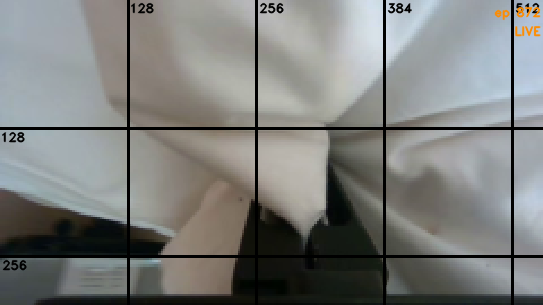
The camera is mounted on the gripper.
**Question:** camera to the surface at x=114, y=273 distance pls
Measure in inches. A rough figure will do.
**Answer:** 17

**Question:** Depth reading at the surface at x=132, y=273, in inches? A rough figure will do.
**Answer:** 17

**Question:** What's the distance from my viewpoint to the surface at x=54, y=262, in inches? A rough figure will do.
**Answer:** 16

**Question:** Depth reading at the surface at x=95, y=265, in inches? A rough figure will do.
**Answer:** 17

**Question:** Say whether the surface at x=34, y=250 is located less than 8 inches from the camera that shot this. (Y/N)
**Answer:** N

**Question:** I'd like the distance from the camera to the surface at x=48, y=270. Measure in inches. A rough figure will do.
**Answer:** 16

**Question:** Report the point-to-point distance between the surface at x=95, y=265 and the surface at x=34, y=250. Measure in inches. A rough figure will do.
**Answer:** 4

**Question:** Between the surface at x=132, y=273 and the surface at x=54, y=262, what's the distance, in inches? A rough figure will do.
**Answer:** 4

